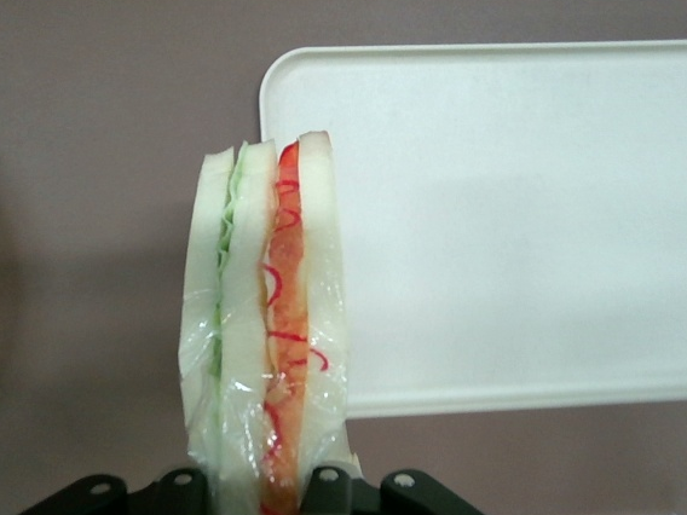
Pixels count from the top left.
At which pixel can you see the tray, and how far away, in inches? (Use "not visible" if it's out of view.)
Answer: column 521, row 217, 13.9 inches
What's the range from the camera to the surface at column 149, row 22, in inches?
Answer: approx. 12.3 inches
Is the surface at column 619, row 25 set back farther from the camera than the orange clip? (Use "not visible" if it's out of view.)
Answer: not visible
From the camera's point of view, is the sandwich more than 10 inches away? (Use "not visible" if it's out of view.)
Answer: no
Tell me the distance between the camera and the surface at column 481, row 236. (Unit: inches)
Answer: approx. 13.8 inches
